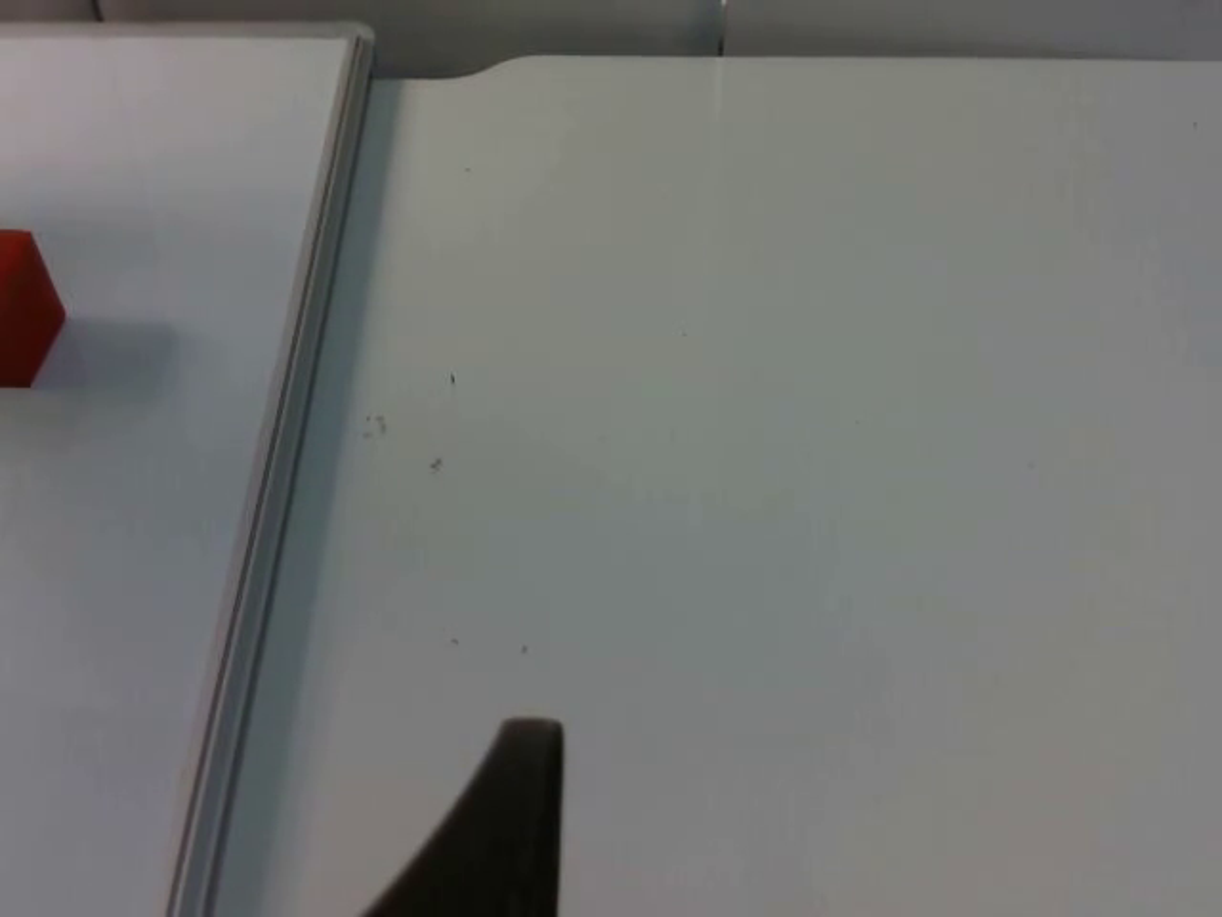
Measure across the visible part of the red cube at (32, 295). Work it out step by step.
True size ≈ 6.4 cm
Edges: (32, 235), (32, 383)
Size in pixels = 383 − 235 = 148 px
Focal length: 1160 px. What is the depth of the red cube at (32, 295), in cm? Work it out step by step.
Distance from the camera = focal length × true size / size in pixels = 1160 × 6.4 / 148 = 50.2 cm
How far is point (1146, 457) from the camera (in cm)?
50.6
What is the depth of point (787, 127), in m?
0.670
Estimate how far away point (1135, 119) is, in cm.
67.5
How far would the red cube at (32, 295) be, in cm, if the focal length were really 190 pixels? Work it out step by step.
Distance from the camera = focal length × true size / size in pixels = 190 × 6.4 / 148 = 8.2 cm
